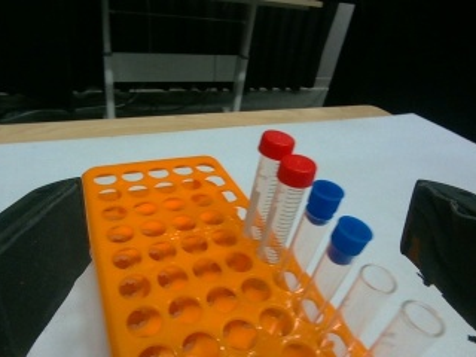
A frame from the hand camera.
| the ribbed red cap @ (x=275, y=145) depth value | 7.5 inches |
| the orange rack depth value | 7.2 inches |
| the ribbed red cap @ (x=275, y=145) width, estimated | 0.8 inches |
